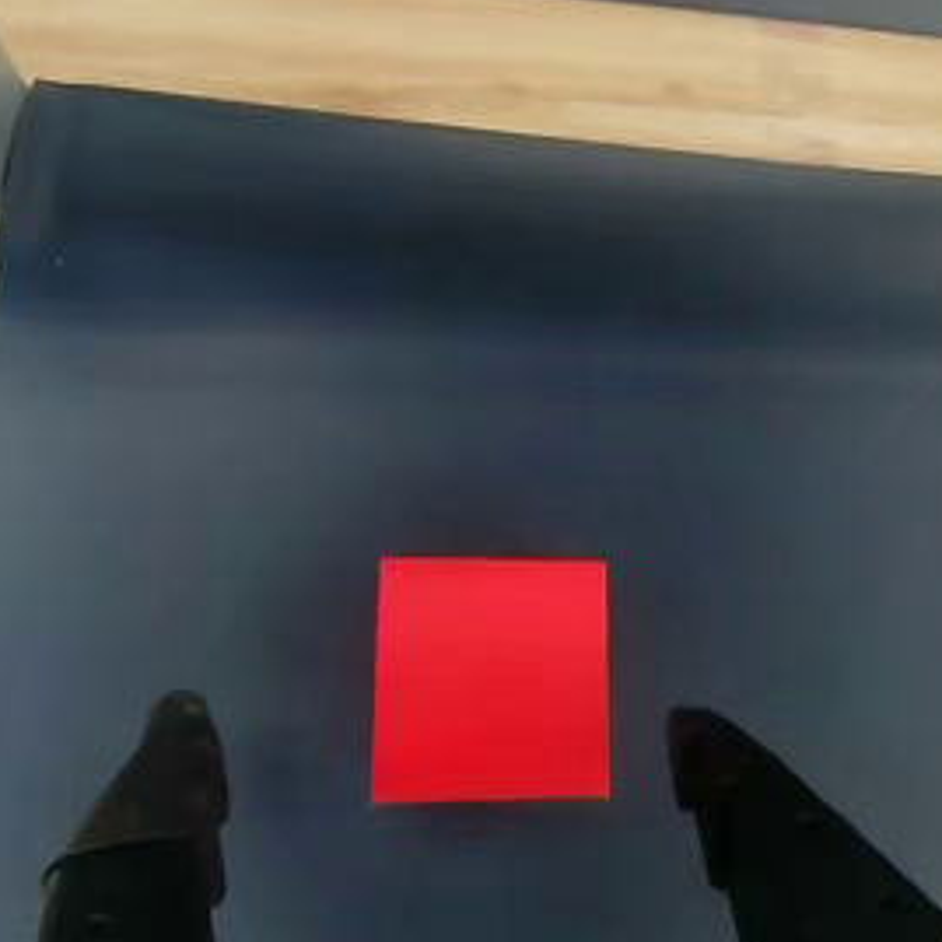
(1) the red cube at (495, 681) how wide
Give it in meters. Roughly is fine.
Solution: I'd say 0.03 m.
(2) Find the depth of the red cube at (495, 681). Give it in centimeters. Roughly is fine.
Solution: It's about 11 cm away.
